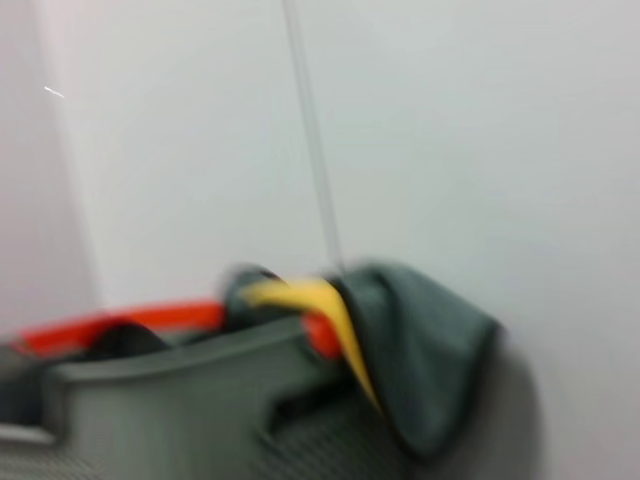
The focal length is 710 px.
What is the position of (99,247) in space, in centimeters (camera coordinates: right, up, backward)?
(-26.5, -0.9, -86.5)

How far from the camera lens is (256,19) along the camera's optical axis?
2.031 ft

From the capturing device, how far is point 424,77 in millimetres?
506

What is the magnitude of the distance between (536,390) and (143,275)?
1.592ft

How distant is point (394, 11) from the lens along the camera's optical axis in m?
0.516

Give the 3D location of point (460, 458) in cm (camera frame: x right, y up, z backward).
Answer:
(10.6, -16.6, -53.4)

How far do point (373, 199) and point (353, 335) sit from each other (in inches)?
5.65

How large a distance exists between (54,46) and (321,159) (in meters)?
0.437

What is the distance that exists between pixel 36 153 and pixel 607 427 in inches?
26.89

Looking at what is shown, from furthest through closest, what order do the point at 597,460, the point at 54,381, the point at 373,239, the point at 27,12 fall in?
the point at 27,12 > the point at 373,239 > the point at 597,460 > the point at 54,381

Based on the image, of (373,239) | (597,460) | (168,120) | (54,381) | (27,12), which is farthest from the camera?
(27,12)

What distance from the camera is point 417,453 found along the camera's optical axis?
44.9cm

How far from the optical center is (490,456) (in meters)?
0.516

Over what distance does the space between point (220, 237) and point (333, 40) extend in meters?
0.239

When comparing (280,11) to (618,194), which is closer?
(618,194)

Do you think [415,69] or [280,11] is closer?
[415,69]

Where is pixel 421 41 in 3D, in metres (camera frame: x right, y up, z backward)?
(0.072, 0.140, -0.504)

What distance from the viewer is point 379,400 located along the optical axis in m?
0.447

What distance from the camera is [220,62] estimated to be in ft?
2.174

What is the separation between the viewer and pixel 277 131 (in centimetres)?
62.2

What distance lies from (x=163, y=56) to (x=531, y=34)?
0.403 m

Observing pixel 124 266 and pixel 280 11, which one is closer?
pixel 280 11

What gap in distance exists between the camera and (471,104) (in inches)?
19.05
